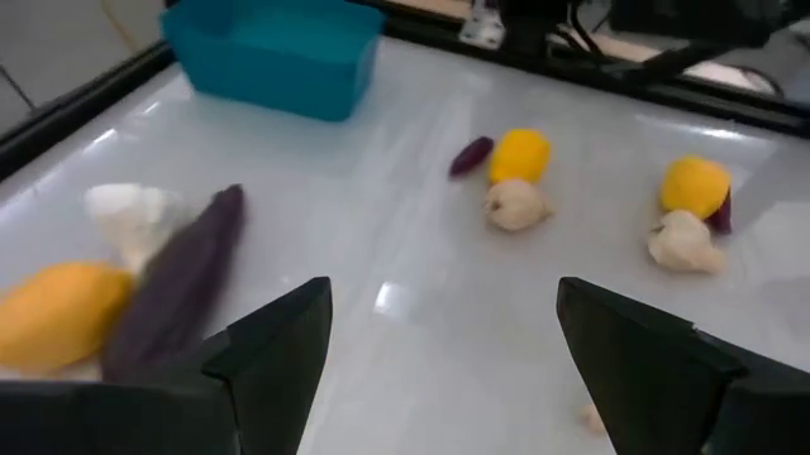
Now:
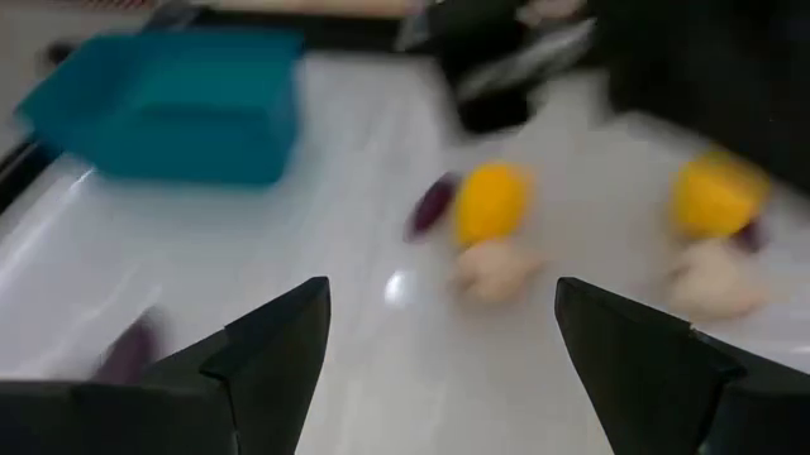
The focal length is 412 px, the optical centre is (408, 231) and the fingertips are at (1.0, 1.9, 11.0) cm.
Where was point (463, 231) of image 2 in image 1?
[496, 174]
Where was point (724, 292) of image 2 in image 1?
[691, 249]
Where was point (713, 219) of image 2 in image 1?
[692, 200]
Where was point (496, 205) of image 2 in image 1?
[525, 157]
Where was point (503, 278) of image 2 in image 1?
[523, 209]
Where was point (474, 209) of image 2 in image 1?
[506, 158]
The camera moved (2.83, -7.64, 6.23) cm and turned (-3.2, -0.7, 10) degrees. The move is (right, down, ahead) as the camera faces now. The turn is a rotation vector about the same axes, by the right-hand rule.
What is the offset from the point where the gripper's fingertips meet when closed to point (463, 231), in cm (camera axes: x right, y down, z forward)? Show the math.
Match in image 1: (496, 174)
Lens distortion: small
Corrected for the turn = (496, 174) rotated by (3.2, 0.7, -10) degrees = (489, 135)
Parallax in y = 135 - 231 = -96 px
Pixels from centre = 135 - 231 = -96 px
Depth = (focal length · move down - pixels from centre · move ahead) / parallax = (412 · (-7.64) - (-96) · 6.23) / (-96) = (-3147.68 - (-598.08)) / (-96) = -2549.6 / (-96) = 26.6 cm
Right of the camera = (x - centre x) · depth / focal length = (463 - 408) · 26.6 / 412 = 3.6 cm
Down from the camera = (y - centre y) · depth / focal length = (231 - 231) · 26.6 / 412 = 0.0 cm
From the fingertips = (right, down, depth) - fingertips = (3.6, 0.0, 26.6) - (1.0, 1.9, 11.0) = (2.6, -1.9, 15.6) cm
Between the fingers? no
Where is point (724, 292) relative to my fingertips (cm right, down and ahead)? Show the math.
Match in image 1: (691, 249)
Lens distortion: small
Corrected for the turn = (691, 249) rotated by (3.2, 0.7, -10) degrees = (696, 176)
Parallax in y = 176 - 292 = -116 px
Pixels from centre = 176 - 231 = -55 px
Depth = (focal length · move down - pixels from centre · move ahead) / parallax = (412 · (-7.64) - (-55) · 6.23) / (-116) = (-3147.68 - (-342.65)) / (-116) = -2805.03 / (-116) = 24.2 cm
Right of the camera ≈ 18.9 cm
Down from the camera ≈ 3.6 cm
From the fingertips = (right, down, depth) - fingertips = (18.9, 3.6, 24.2) - (1.0, 1.9, 11.0) = (17.9, 1.7, 13.2) cm
Between the fingers? no
